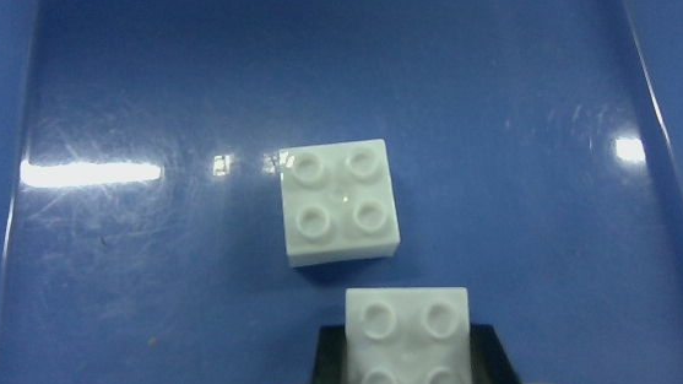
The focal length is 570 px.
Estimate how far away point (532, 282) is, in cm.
17.8
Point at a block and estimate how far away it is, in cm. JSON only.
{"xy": [406, 334], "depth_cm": 14.6}
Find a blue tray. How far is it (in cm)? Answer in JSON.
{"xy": [537, 26], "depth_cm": 21.3}
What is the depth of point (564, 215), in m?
0.187
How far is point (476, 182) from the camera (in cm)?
18.9
